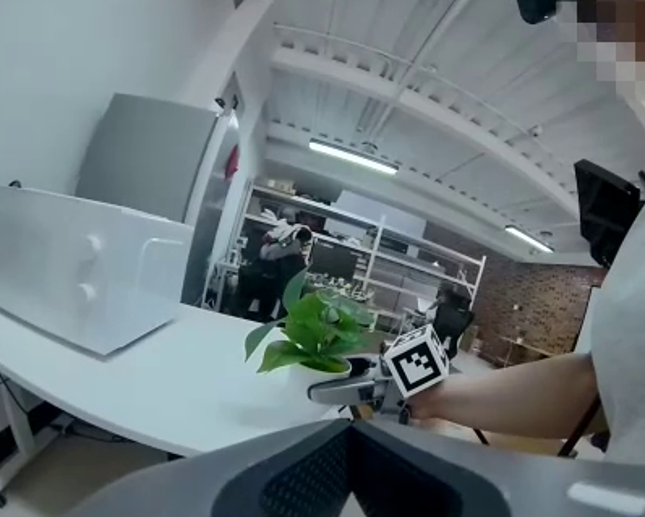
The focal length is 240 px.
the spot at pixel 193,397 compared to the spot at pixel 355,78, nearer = the spot at pixel 193,397
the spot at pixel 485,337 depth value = 4.64 metres
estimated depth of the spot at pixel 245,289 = 2.37 metres
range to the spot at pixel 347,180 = 4.08 metres
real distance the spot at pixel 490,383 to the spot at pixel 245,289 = 2.35 metres
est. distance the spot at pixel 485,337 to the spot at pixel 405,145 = 4.42 metres
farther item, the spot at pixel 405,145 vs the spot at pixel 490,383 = the spot at pixel 405,145
